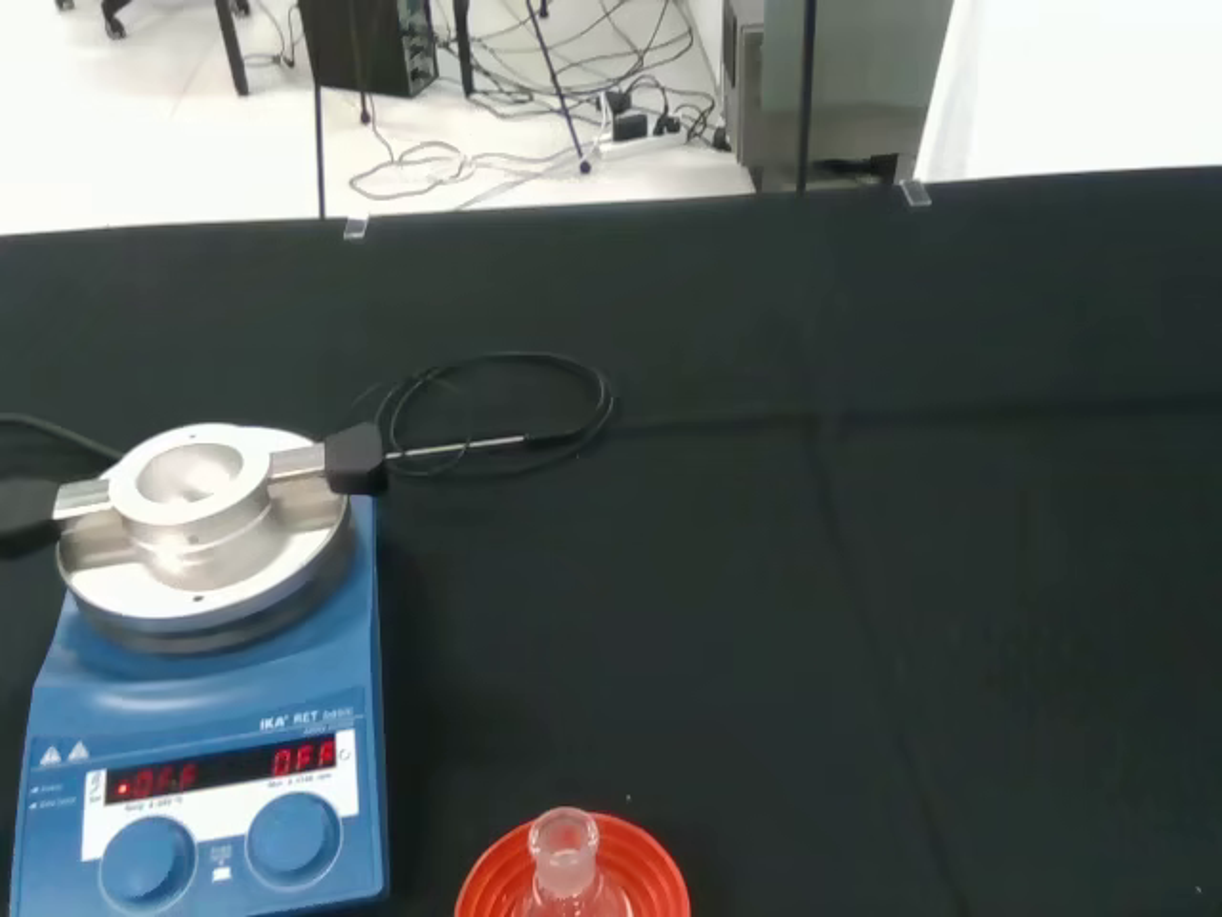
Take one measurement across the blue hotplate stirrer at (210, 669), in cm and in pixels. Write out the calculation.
Physical size ≈ 15.9 cm
Opposite edges: (40, 671), (378, 668)
Apparent size = √((378 - 40)² + (671 - 668)²) = 338 px
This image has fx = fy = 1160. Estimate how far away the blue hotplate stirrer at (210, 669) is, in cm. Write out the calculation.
Distance from the camera = focal length · physical size / apparent size = 1160 · 15.9 / 338 = 54.6 cm
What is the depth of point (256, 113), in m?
2.862
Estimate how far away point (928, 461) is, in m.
0.754
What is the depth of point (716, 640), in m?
0.642
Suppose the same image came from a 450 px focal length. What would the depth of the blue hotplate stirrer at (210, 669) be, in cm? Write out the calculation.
Distance from the camera = focal length · physical size / apparent size = 450 · 15.9 / 338 = 21.2 cm
